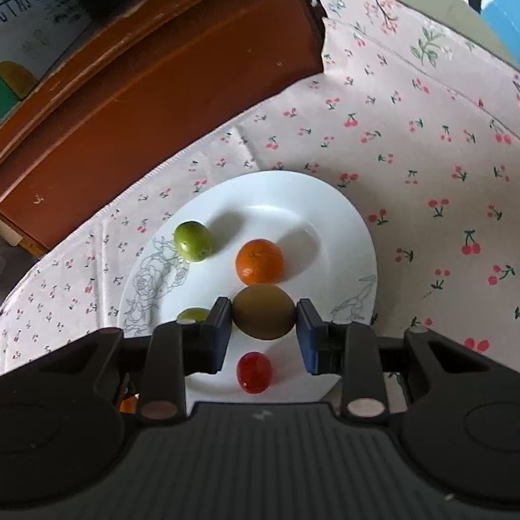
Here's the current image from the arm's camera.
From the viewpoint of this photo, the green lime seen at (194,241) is 10.4 in away.
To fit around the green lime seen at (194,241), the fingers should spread 1.2 in.
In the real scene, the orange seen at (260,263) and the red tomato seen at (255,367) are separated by 2.6 in, point to point.
